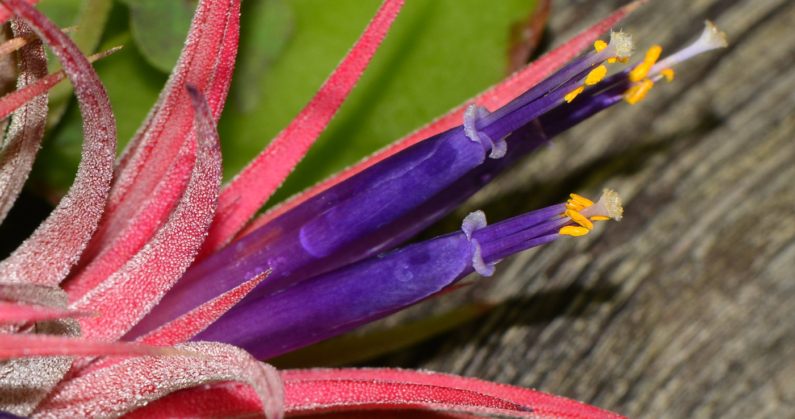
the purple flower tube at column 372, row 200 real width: 0.7 centimeters.
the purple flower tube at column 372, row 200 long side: 5.1 centimeters.
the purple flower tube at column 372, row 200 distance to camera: 9.1 centimeters.
